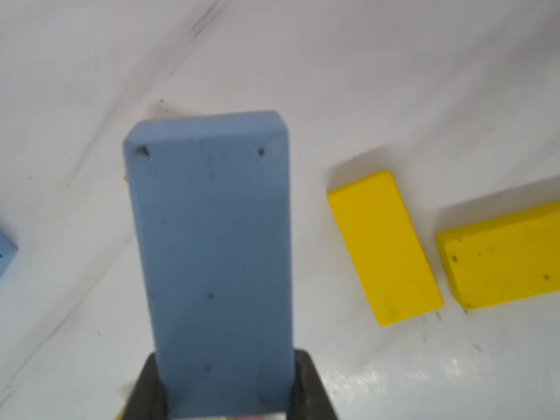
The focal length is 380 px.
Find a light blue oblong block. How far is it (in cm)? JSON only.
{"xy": [208, 167], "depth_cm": 6.7}
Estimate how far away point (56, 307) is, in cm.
22.7
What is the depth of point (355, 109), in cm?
18.6
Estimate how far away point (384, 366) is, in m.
0.190
